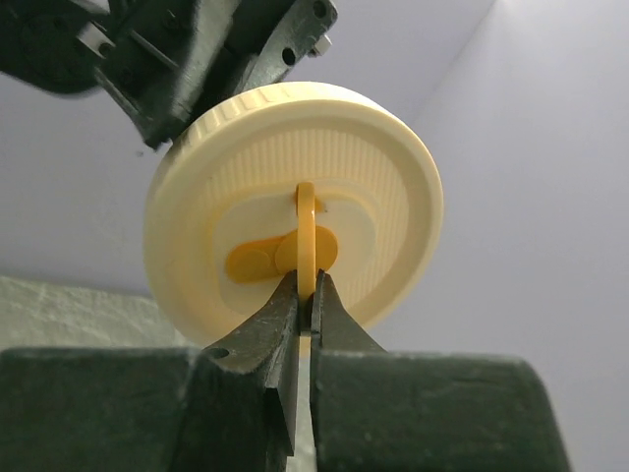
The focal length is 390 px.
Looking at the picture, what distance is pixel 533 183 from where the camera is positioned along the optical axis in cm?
64.3

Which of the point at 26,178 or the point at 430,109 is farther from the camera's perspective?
the point at 430,109

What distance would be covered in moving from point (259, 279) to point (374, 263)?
47mm

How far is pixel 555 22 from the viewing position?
0.675 meters

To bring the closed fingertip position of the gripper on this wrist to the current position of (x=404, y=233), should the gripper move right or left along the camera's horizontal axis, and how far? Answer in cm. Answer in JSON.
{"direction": "right", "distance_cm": 3.8}

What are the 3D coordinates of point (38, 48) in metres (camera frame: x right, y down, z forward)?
(-0.159, -0.104, 0.215)

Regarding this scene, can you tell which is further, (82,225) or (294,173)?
(82,225)

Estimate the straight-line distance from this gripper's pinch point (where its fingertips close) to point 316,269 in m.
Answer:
0.006

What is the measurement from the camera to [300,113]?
0.117 m

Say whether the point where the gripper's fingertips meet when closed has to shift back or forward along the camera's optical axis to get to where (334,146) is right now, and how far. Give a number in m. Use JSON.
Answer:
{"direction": "back", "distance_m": 0.020}

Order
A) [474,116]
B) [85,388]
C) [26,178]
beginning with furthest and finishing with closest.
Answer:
1. [474,116]
2. [26,178]
3. [85,388]

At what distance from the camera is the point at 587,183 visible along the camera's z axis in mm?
581

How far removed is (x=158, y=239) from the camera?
0.127m

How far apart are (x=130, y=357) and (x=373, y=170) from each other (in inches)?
4.50

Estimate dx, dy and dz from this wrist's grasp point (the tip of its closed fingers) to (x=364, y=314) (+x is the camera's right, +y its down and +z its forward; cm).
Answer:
(2.4, 1.6, 1.9)

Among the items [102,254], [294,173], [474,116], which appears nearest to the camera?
[294,173]

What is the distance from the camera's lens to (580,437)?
514 millimetres

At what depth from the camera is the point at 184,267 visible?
0.454 feet

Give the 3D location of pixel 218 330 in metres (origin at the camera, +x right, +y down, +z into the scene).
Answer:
(-0.042, 0.039, 0.157)

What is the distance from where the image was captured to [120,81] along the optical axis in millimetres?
153

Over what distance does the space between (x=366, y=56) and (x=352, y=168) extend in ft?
2.239

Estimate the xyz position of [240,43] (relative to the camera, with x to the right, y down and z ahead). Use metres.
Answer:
(-0.036, -0.084, 0.169)

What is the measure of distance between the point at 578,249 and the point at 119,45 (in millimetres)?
630

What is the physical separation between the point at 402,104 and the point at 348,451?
0.879 metres

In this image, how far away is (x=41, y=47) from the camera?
21.5 centimetres

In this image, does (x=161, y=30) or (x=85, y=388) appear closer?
(x=85, y=388)

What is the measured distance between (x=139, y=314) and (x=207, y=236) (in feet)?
2.153
